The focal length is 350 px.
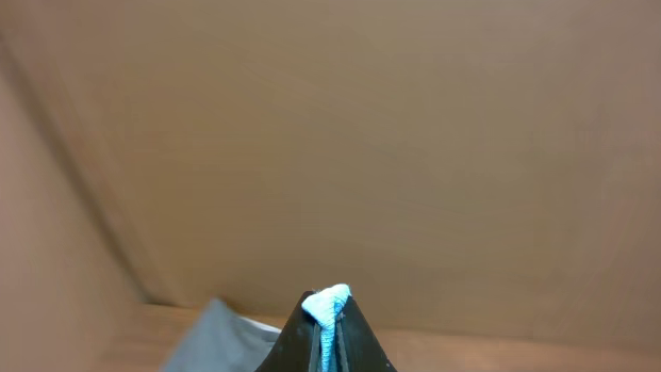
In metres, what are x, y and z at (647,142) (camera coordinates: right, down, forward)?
(0.450, -0.062, 0.487)

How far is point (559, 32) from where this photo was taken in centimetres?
41.7

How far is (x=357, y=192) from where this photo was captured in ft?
1.931

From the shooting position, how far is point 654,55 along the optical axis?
422 millimetres

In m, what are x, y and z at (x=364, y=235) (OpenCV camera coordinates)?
(0.063, 0.091, 0.640)

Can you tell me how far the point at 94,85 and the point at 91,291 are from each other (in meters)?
0.435

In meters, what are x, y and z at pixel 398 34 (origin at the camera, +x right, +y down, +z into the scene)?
(0.086, -0.192, 0.438)

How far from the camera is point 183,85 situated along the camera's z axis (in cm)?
51.2

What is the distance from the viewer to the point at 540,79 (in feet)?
1.480

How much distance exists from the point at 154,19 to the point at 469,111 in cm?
44.9

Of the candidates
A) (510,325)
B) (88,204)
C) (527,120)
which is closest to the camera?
(527,120)

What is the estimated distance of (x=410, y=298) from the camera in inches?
28.52

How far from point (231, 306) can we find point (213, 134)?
0.449m

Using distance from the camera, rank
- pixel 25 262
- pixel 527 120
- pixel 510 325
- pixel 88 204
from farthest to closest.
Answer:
pixel 510 325 > pixel 88 204 > pixel 25 262 > pixel 527 120

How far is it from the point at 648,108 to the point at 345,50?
413mm

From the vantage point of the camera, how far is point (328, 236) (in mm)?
651

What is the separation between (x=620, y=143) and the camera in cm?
49.1

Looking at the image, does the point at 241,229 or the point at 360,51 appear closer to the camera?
the point at 360,51

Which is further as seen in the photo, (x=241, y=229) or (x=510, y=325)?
(x=510, y=325)

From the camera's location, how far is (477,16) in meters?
0.416

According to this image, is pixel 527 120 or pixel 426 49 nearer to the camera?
pixel 426 49

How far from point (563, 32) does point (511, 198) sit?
0.833ft

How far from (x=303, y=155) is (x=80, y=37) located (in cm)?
35.9
